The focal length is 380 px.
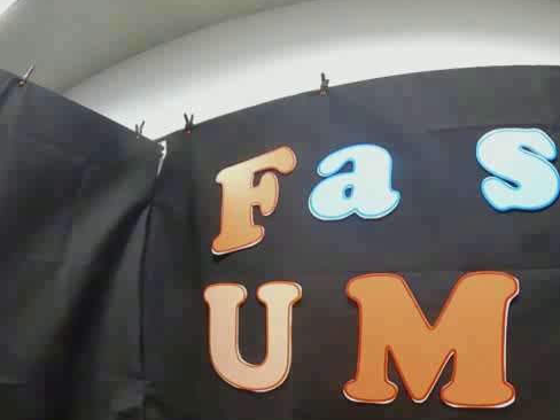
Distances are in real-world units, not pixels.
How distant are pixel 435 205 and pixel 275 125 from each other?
2.152 feet

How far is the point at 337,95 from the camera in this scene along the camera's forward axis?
3.815 ft

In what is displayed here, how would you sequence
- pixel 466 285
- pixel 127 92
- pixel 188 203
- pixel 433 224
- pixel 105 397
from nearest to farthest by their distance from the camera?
pixel 466 285, pixel 433 224, pixel 105 397, pixel 188 203, pixel 127 92

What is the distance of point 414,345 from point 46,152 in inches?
52.83

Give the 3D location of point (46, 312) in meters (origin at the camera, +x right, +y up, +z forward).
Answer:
(-0.723, -0.295, 0.947)

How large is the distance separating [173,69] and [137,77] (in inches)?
14.78

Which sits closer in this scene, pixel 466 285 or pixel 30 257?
pixel 466 285

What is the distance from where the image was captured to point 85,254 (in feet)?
3.75

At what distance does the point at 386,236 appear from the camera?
84.0 cm

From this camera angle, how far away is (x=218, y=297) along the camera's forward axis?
105.0 centimetres

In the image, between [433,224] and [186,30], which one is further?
[186,30]

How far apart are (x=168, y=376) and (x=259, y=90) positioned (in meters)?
1.29

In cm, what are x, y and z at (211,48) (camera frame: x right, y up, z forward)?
(-42.3, 109.2, 198.7)

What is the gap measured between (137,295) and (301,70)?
45.60 inches

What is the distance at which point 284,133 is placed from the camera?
121.0 centimetres

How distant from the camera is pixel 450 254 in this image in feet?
2.42

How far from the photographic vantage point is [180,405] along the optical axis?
990mm

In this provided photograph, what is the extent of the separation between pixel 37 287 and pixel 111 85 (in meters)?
2.02

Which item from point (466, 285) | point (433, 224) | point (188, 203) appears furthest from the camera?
point (188, 203)

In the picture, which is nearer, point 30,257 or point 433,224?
point 433,224

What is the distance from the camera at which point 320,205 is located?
98.5cm

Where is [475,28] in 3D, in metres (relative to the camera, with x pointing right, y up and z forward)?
(0.701, 0.897, 1.199)

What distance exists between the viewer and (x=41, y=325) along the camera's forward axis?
0.92 m
